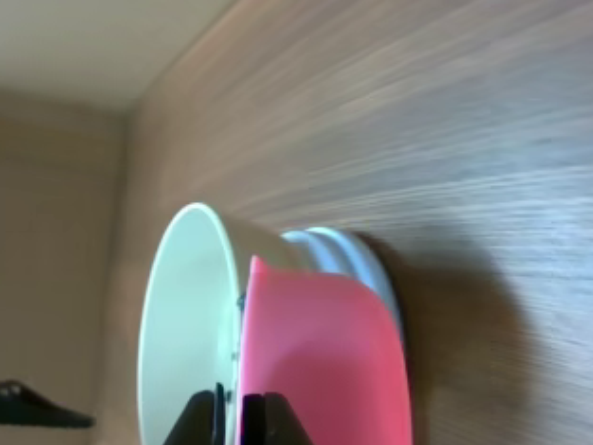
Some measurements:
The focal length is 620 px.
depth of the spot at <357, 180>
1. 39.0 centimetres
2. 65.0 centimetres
1
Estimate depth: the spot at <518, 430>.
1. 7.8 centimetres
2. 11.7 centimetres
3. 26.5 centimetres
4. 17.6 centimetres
3
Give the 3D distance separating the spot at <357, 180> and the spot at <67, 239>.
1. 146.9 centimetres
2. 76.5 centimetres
2
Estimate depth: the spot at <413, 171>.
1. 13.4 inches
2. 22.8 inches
1
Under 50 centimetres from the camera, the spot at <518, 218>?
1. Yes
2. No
1
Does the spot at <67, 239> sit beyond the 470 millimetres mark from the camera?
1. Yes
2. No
1
